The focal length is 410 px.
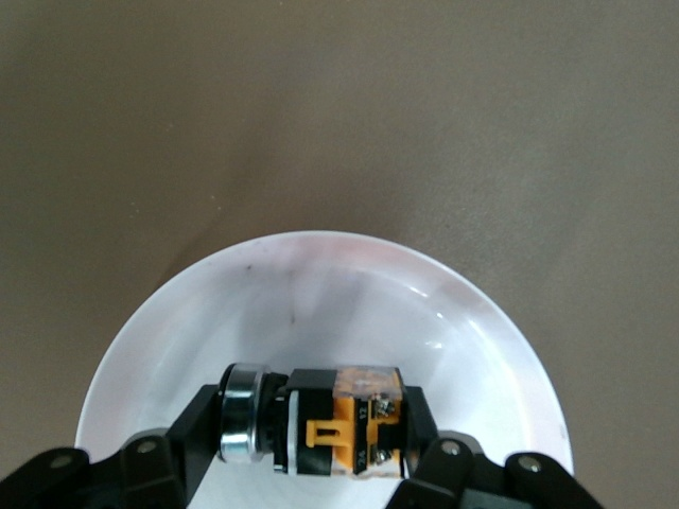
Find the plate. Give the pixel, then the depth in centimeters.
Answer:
[319,287], 16.3 centimeters

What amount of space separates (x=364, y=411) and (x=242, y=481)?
2.92 inches

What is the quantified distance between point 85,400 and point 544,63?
0.755 ft

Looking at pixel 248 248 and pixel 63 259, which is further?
pixel 63 259

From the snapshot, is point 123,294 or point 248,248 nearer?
point 248,248

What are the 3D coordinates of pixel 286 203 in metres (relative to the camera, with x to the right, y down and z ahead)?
(-0.023, -0.022, 0.173)

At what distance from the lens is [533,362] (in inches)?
5.91

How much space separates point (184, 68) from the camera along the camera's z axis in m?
0.176

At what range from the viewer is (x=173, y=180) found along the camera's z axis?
176 mm

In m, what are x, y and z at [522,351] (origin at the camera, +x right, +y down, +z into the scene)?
(0.067, 0.035, 0.151)

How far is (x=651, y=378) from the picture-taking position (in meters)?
0.165

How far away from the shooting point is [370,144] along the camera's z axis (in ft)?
0.563

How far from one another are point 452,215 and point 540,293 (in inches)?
1.89

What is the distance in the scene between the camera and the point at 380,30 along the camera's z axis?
0.172 metres

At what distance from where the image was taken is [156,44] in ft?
0.580

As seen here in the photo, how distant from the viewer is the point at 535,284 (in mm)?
168

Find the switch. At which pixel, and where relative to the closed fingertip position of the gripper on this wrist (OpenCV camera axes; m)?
[334,419], offset (0.008, -0.007, -0.032)

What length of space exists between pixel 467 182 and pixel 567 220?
0.043 meters
